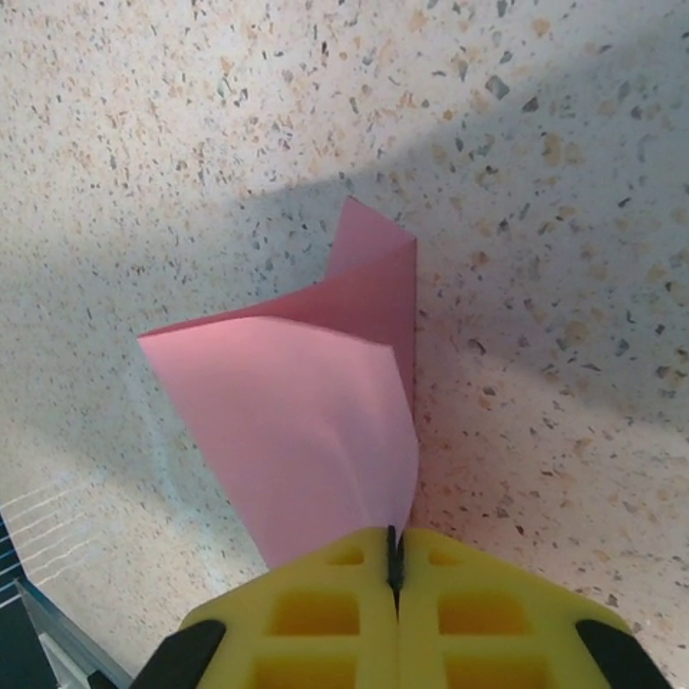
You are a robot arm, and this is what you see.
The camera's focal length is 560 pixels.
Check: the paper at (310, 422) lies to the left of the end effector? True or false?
True.
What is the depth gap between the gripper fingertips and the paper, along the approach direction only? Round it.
About 0.07 m.
